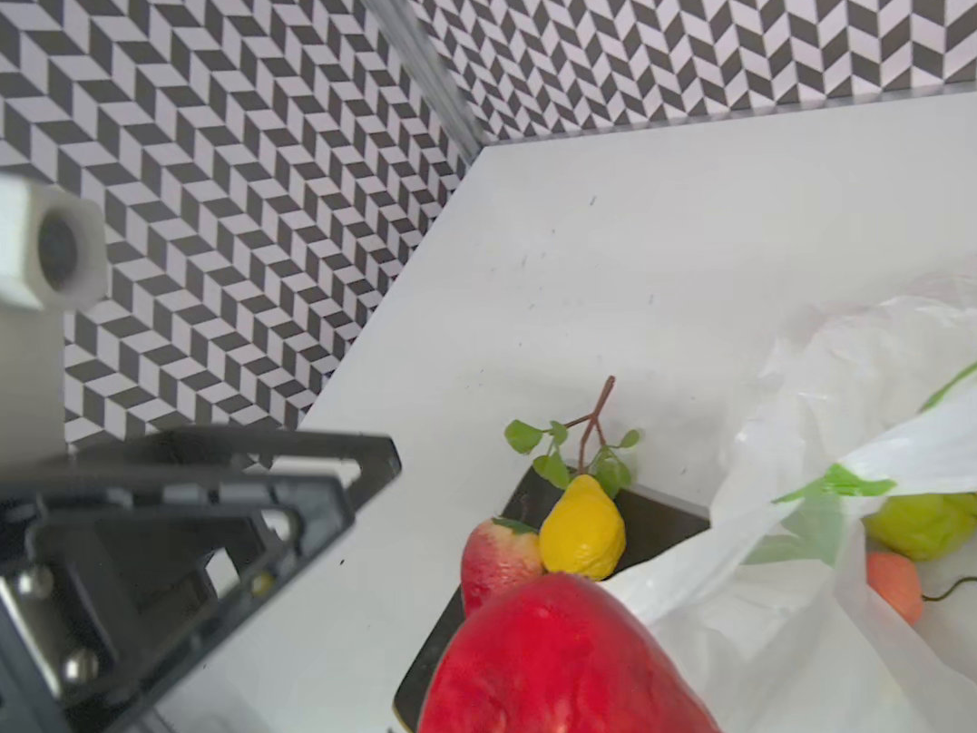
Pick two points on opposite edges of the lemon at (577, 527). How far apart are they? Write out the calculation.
Physical span: about 5.0 cm
Edge pixels: (551, 512), (623, 554)
Apparent span = sqrt((623 - 551)^2 + (554 - 512)^2) = 83 px
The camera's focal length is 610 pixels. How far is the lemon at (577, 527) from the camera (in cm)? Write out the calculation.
Distance from the camera = focal length * physical span / apparent span = 610 * 5.0 / 83 = 36.7 cm
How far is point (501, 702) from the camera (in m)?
0.082
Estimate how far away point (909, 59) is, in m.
0.486
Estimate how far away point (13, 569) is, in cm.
13.9
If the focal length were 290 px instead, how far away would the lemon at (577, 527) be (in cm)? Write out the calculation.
Distance from the camera = focal length * physical span / apparent span = 290 * 5.0 / 83 = 17.5 cm
